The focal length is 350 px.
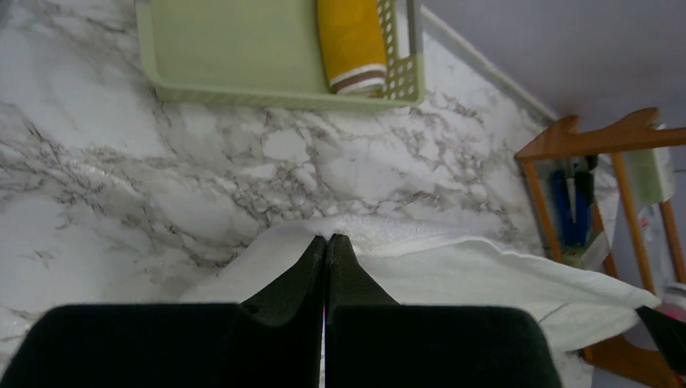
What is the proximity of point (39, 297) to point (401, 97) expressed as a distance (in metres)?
0.419

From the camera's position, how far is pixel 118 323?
32 millimetres

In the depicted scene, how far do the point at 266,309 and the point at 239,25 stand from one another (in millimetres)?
389

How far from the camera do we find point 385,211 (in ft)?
1.607

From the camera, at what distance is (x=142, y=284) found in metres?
0.340

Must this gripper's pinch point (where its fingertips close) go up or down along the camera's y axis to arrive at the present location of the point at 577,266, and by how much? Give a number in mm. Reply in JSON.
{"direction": "down", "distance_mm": 113}

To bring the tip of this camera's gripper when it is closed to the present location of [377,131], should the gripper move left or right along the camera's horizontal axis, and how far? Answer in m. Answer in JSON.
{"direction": "right", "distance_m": 0.050}

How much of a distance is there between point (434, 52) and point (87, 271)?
1.708 feet

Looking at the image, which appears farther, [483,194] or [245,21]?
[483,194]

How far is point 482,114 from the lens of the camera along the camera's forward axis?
59.5cm

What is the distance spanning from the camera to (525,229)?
2.157 feet

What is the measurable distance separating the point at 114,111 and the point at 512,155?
1.989 ft

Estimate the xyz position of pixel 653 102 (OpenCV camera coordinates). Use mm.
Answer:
(517, -162, 584)

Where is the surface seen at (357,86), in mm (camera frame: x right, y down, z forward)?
(14, -130, 404)

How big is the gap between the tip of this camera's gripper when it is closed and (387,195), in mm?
348

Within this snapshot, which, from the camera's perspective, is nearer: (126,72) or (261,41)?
(126,72)

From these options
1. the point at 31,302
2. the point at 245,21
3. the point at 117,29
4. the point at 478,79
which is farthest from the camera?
the point at 478,79

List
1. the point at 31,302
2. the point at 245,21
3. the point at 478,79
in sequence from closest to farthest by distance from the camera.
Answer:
1. the point at 31,302
2. the point at 245,21
3. the point at 478,79

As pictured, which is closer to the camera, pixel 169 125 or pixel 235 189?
pixel 169 125

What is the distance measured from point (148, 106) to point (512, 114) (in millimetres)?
582

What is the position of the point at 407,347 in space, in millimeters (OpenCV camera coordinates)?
(5, 13, 31)

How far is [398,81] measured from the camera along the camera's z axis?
437mm

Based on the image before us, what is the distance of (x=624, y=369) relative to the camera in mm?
698

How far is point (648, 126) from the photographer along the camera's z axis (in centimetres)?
50.9

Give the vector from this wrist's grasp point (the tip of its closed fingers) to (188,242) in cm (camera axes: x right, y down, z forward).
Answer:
(-15.5, 2.7, 21.2)

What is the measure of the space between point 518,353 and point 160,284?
38.2 cm

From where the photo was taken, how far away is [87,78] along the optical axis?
0.317 meters
